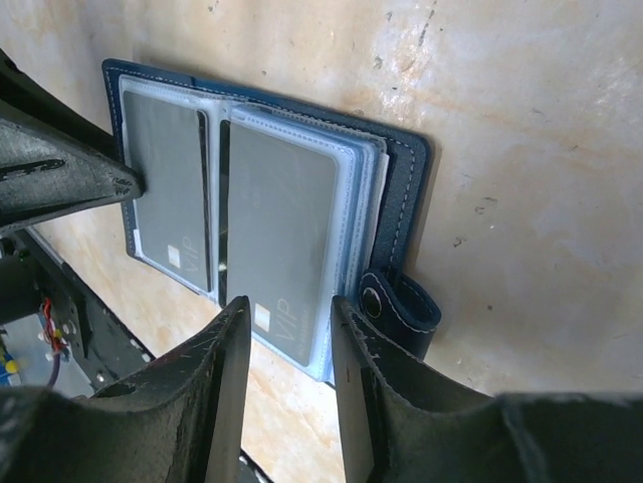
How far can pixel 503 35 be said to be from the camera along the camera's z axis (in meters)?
0.102

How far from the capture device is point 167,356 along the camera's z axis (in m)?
0.090

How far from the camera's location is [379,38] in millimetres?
122

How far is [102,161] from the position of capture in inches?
7.48

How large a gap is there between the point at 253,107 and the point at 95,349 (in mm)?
326

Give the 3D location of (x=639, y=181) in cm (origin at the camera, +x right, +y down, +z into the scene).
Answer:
(6.7, -1.3, 9.3)

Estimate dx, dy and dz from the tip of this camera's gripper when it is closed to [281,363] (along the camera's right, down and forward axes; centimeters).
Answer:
(-0.8, 3.5, 5.3)

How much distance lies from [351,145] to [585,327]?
7.6 centimetres

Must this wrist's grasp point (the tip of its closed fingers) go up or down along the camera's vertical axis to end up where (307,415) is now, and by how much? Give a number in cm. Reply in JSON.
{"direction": "down", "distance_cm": 5.9}

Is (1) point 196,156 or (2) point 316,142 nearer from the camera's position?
(2) point 316,142

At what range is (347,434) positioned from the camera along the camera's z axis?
0.104 meters

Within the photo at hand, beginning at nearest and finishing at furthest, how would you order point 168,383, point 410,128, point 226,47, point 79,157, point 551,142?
point 168,383 < point 551,142 < point 410,128 < point 226,47 < point 79,157

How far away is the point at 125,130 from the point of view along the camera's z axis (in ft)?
0.657

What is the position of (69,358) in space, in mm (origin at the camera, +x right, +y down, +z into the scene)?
(-268, 125, 447)

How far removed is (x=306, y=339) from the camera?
0.537 feet

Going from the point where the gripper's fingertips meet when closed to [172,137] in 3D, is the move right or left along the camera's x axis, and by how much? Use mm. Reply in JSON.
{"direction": "left", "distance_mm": 52}

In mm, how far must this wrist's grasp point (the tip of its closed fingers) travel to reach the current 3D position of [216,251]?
53

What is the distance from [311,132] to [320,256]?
41 mm

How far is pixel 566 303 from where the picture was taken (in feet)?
0.362

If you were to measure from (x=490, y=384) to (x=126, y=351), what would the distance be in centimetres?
29.3

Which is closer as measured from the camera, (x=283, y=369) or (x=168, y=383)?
(x=168, y=383)

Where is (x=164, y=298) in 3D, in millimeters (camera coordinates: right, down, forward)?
(-98, 35, 266)

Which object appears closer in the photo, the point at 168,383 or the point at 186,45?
the point at 168,383

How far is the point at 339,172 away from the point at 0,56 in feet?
0.600

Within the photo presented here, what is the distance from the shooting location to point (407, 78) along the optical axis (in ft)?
0.393

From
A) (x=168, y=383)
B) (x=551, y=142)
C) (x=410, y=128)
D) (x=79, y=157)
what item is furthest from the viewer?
(x=79, y=157)

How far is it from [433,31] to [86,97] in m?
0.224
